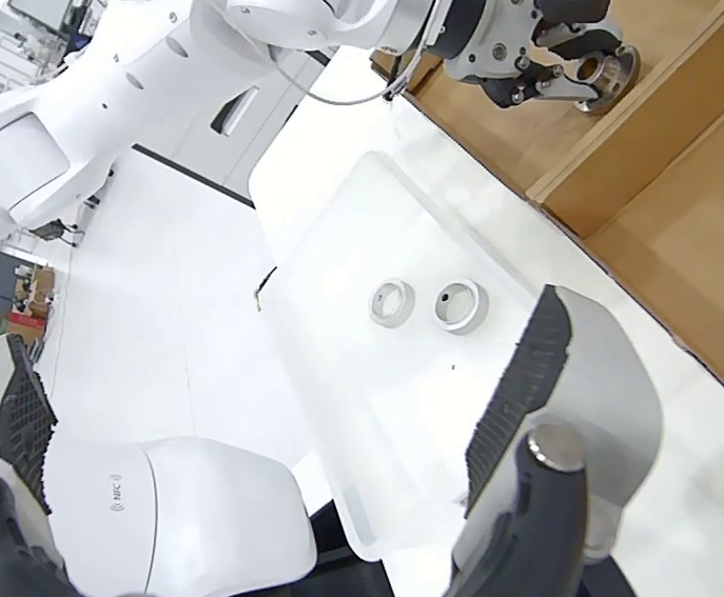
**Question:** How far away does pixel (377, 41) sit from the point where this was shot? A rough figure will do.
**Answer:** about 14 inches

**Question:** For this image, determine the depth of pixel (433, 81). A rough figure will do.
**Answer:** about 23 inches

**Question:** What's the camera depth reading for pixel (385, 157)? A rough figure will do.
**Answer:** about 19 inches

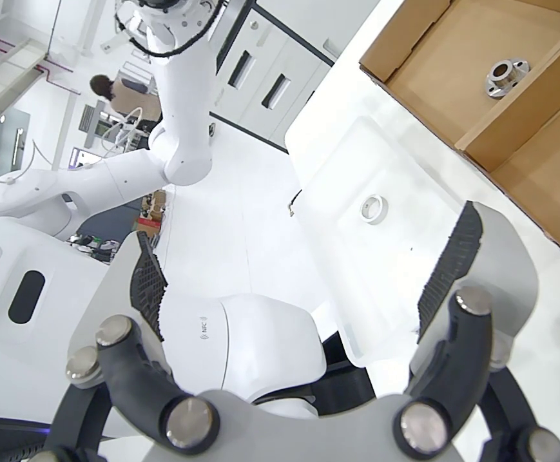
**Question:** How far away does pixel (271, 237) sit from the point where this was shot? A rough figure will do.
**Answer:** about 92 inches

**Question:** For this image, determine the depth of pixel (205, 236). A rough figure will do.
**Answer:** about 139 inches

**Question:** What's the camera depth reading for pixel (42, 91)? A rough figure will do.
**Answer:** about 214 inches

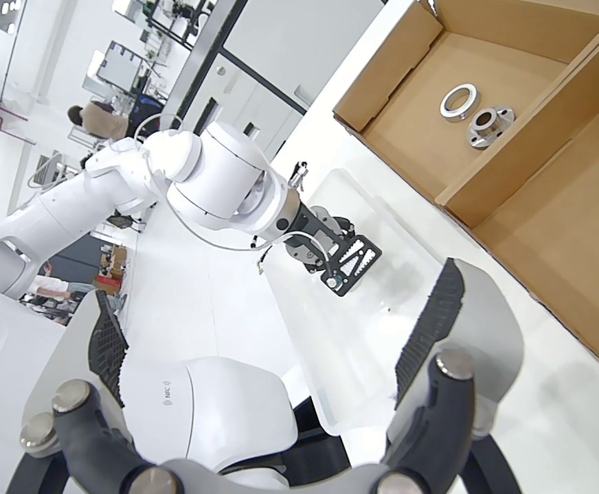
**Question:** How far away does the bin near (352, 195) sit from the point where this was shot? A rough figure will do.
**Answer:** about 21 inches

**Question:** For this image, determine the depth of pixel (154, 409). A rough figure will do.
**Answer:** about 17 inches

**Question:** What's the camera depth reading for pixel (184, 263)? A rough figure will do.
**Answer:** about 130 inches

